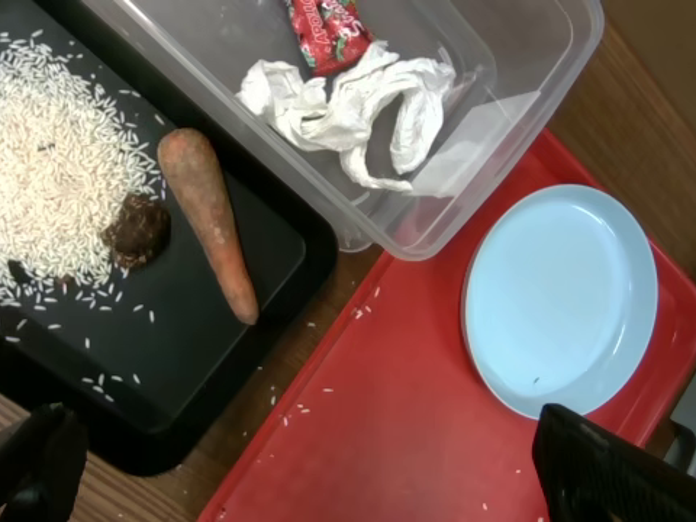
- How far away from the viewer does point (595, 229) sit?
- 40.4 cm
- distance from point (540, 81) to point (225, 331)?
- 24.4 cm
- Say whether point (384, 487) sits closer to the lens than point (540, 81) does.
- No
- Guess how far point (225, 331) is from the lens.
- 30.9 cm
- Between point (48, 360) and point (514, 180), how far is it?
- 35.2 cm
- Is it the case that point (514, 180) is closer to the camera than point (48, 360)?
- No
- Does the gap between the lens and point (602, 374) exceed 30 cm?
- Yes
